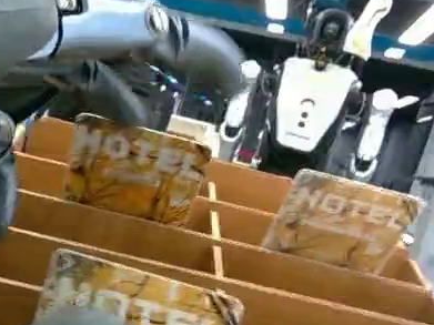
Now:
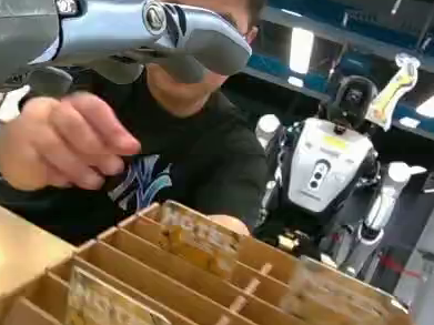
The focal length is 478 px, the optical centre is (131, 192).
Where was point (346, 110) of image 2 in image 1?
[324, 45]
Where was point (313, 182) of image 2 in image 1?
[300, 122]
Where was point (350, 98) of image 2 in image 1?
[326, 32]
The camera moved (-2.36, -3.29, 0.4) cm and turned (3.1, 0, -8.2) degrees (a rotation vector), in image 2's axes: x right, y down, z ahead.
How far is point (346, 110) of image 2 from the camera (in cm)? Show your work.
Match in image 1: (324, 45)
Lens distortion: small
With the camera's turn undone = (324, 45) rotated by (-3.1, 0, 8.2) degrees = (338, 101)
Parallax in y = 101 - 110 = -9 px, too small to triangulate
Depth ~ 162.6 cm
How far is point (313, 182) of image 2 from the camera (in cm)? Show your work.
Match in image 1: (300, 122)
Lens distortion: small
With the camera's turn undone = (300, 122) rotated by (-3.1, 0, 8.2) degrees = (306, 173)
Parallax in y = 173 - 182 = -9 px, too small to triangulate
Depth ~ 170.0 cm
